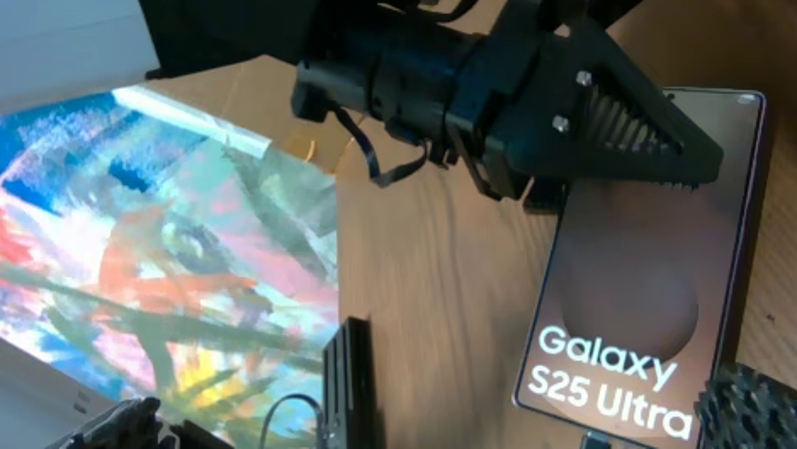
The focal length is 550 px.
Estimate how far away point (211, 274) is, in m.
1.012
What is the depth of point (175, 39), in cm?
22.9
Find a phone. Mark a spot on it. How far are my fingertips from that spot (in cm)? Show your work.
Where the fingertips would meet: pixel (411, 429), depth ≈ 9.5 cm
Phone: pixel (639, 312), depth ≈ 23.5 cm
Ahead = object depth - fingertip depth = 23.5 - 9.5 = 14.0 cm
Right of the fingertips ≈ 9.7 cm
Down from the fingertips ≈ 0.1 cm
Straight-line distance = sqrt(ahead^2 + right^2 + down^2) = sqrt(14.0^2 + 9.7^2 + 0.1^2) = 17.0 cm
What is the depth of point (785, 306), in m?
0.208
